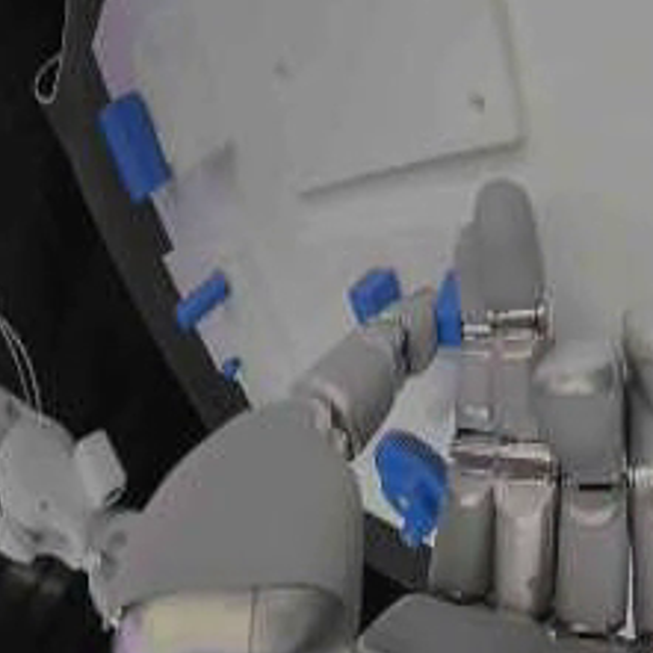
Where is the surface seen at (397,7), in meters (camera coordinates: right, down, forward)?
(0.017, -0.074, 0.101)

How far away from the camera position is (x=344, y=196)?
16.6 centimetres

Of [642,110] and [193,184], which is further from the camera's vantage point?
[193,184]

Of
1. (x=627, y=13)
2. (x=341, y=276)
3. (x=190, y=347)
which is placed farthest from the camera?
(x=190, y=347)

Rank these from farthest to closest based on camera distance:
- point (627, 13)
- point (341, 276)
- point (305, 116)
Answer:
point (341, 276)
point (305, 116)
point (627, 13)

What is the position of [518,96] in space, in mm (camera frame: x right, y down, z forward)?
(49, -51, 93)

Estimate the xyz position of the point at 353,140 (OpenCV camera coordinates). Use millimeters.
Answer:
(8, -53, 138)

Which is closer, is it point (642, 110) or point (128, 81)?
point (642, 110)

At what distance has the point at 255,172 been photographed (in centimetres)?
20.5

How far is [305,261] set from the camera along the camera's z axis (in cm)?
20.2

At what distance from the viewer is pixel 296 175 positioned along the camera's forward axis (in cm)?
17.0

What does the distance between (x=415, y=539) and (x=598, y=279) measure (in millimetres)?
190

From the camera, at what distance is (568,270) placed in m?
0.11

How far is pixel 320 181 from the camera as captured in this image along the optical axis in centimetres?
16.0

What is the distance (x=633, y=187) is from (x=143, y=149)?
28.5 cm

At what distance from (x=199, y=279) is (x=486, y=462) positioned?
0.27 m

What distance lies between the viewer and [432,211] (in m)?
0.14

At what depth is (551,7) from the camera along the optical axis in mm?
78

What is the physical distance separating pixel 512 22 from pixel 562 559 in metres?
0.11

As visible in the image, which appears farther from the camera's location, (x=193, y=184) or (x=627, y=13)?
(x=193, y=184)

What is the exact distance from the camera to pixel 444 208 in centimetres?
13.2

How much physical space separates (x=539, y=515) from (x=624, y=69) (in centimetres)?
8.9
